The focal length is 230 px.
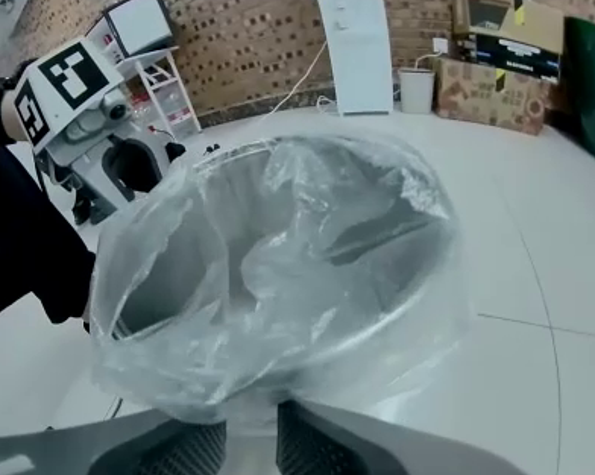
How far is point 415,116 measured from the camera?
46.88 inches

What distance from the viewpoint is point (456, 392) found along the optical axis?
272mm

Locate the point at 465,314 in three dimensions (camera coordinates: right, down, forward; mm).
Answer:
(309, 123, 364)

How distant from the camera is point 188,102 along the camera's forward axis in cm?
172.6

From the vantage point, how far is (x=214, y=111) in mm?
1846

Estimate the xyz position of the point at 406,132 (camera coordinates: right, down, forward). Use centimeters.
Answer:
(48.9, -47.7, 100.4)

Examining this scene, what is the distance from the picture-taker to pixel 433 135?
961 millimetres

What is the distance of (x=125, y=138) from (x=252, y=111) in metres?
1.85

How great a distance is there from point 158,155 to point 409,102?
1.41 meters

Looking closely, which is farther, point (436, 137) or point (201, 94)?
point (201, 94)

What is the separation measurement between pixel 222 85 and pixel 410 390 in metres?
2.17

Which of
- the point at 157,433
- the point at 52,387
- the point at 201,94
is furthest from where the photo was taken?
the point at 201,94

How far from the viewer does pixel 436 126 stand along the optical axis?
1045 millimetres

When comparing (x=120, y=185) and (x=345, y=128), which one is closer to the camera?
(x=120, y=185)

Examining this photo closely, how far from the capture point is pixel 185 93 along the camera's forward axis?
66.01 inches

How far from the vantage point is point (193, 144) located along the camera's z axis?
61.71 inches

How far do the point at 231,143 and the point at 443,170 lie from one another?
110.4cm
